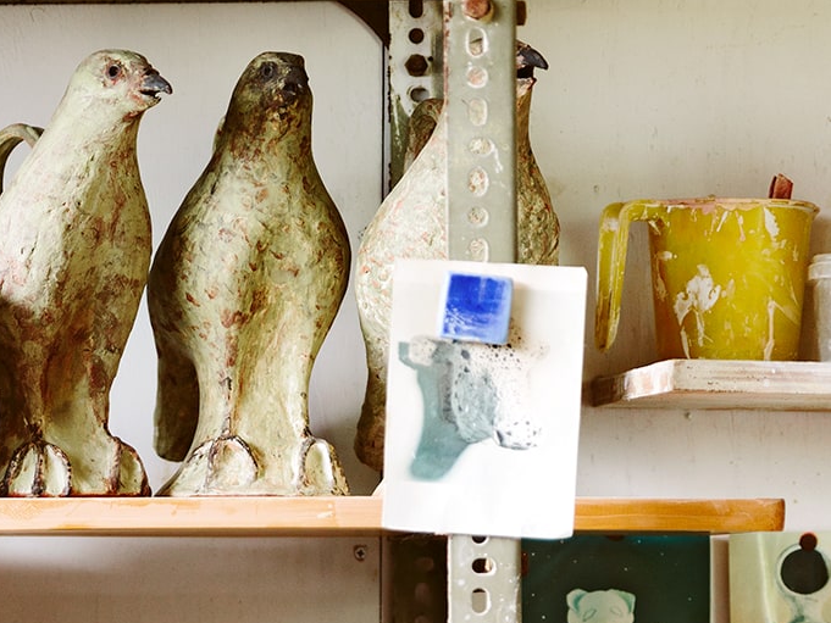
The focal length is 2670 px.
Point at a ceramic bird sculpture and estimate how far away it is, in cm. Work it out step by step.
Location: (55, 293)
Edges: (16, 495), (98, 51)
Span in the image = √((98 - 16)² + (495 - 51)²) = 452 px
Actual span ≈ 27.5 cm
Depth = focal length × actual span / span in the image = 2670 × 27.5 / 452 = 162.4 cm
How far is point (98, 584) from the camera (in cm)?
182.8
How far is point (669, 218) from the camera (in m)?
1.730
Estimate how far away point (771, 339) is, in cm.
173.3
